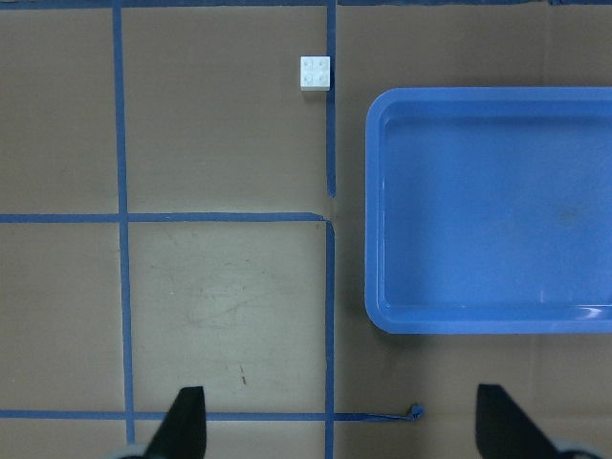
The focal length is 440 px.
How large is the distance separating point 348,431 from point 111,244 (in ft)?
1.179

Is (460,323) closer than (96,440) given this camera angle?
Yes

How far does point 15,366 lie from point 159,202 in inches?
10.55

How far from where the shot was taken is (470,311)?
1.679 feet

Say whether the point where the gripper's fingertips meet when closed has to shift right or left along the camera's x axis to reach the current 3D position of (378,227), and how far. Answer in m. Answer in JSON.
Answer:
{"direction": "right", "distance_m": 0.064}

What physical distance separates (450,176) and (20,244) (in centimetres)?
50.9

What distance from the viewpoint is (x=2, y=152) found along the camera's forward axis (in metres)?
0.511

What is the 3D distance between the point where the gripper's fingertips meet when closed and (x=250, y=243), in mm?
367

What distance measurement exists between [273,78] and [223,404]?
388 millimetres

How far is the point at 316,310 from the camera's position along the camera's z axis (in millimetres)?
521

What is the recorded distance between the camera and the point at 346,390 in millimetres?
528

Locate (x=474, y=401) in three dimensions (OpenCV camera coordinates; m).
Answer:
(0.197, 0.206, 0.528)

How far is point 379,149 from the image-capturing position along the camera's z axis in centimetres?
47.4

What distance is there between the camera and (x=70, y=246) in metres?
0.519

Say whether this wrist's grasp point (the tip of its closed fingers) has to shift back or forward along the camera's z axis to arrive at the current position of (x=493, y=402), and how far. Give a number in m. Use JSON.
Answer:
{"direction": "back", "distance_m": 0.028}

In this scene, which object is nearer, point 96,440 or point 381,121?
point 381,121

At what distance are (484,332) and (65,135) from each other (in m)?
0.525

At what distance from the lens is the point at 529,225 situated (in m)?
0.510

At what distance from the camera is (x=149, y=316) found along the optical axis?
20.65 inches

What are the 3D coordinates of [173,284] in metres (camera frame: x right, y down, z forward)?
(-0.161, 0.066, 0.521)

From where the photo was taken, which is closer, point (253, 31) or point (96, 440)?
point (253, 31)

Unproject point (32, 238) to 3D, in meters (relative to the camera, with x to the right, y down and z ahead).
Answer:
(-0.326, 0.012, 0.519)

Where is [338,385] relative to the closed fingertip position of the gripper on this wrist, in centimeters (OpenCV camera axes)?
(2.1, 12.9, 36.7)

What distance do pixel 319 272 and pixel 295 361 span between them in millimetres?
112

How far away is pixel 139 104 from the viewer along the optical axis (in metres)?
0.505
